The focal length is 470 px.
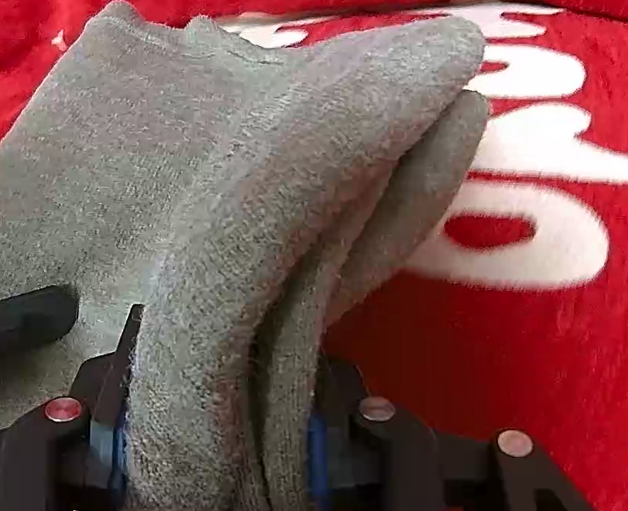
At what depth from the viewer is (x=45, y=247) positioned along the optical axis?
0.148 metres

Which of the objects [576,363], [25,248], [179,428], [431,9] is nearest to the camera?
[179,428]

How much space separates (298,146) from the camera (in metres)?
0.092

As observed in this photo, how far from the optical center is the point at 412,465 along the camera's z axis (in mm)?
72

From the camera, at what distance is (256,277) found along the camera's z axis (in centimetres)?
8.7

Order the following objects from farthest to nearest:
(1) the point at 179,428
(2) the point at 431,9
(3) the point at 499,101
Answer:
(2) the point at 431,9, (3) the point at 499,101, (1) the point at 179,428

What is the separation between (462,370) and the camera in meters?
0.186

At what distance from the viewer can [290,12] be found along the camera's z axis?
14.12 inches

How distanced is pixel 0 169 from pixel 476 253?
0.695 ft

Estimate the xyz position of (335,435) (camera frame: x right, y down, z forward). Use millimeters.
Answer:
(5, 33, 83)

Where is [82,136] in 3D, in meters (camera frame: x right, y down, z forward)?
(-0.092, -0.047, 0.170)

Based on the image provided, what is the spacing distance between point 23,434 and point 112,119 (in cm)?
14.3

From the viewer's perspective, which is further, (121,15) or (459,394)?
(121,15)

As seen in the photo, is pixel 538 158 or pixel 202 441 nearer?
pixel 202 441

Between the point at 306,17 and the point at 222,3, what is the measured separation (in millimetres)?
73

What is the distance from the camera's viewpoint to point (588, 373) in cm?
16.6

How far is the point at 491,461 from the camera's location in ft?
0.256

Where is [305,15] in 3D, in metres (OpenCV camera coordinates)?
(-0.001, -0.197, 0.361)

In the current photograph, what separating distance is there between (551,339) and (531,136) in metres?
0.118

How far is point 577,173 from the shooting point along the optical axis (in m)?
0.219

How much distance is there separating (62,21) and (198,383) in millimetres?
491

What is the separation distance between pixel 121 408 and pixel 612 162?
0.251m

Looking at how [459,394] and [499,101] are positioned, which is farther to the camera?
[499,101]
